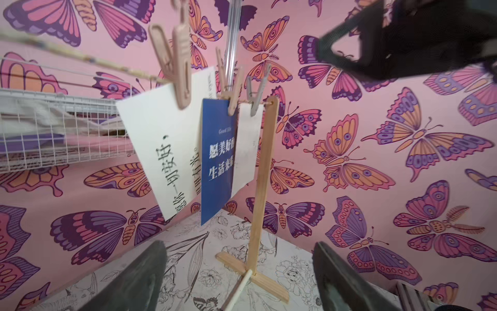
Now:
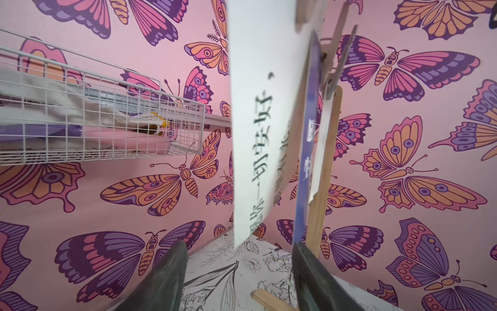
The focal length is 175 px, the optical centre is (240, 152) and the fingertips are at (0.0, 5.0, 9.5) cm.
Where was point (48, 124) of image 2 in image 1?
[39, 134]
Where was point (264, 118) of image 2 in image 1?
[166, 155]
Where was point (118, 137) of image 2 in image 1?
[93, 142]
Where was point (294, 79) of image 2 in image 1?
[191, 131]
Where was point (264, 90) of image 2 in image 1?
[162, 144]
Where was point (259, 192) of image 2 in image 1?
[177, 189]
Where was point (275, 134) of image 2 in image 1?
[180, 159]
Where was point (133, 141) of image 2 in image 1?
[105, 145]
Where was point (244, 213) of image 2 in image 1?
[166, 204]
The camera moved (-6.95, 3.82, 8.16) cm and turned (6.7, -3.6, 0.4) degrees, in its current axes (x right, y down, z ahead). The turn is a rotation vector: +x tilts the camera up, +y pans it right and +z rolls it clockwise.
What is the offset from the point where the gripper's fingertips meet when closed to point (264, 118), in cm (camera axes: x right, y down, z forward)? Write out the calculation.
Match in image 1: (166, 155)
Lens distortion: small
Without the rotation = (166, 155) rotated by (-6.7, 3.6, -0.4) degrees = (178, 176)
Disparity in x = 178 - 264 = -86 px
Pixels from centre = 178 - 240 = -62 px
Depth = (focal length · move right - pixels from centre · move ahead) / disparity = (175 · (-6.95) - (-62) · 8.16) / (-86) = (-1216.25 - (-505.92)) / (-86) = -710.33 / (-86) = 8.3 cm
Right of the camera = (x - centre x) · depth / focal length = (264 - 240) · 8.3 / 175 = 1.1 cm
Down from the camera = (y - centre y) · depth / focal length = (118 - 152) · 8.3 / 175 = -1.6 cm
Offset = (right, down, depth) - fingertips = (1.1, -1.6, 8.3) - (0.0, 5.0, 9.5) = (1.1, -6.6, -1.2) cm
Between the fingers? no
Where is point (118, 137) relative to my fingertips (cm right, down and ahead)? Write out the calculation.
Match in image 1: (93, 142)
Lens distortion: small
Without the rotation = (93, 142) rotated by (-6.7, 3.6, -0.4) degrees = (111, 163)
Disparity in y = 163 - 137 = 26 px
Pixels from centre = 163 - 152 = 11 px
Depth = (focal length · move down - pixels from centre · move ahead) / disparity = (175 · 3.82 - 11 · 8.16) / 26 = (668.5 - 89.76) / 26 = 578.74 / 26 = 22.3 cm
Right of the camera = (x - centre x) · depth / focal length = (118 - 240) · 22.3 / 175 = -15.5 cm
Down from the camera = (y - centre y) · depth / focal length = (137 - 152) · 22.3 / 175 = -1.9 cm
Offset = (right, down, depth) - fingertips = (-15.5, -1.9, 22.3) - (0.0, 5.0, 9.5) = (-15.5, -6.9, 12.8) cm
Between the fingers? no
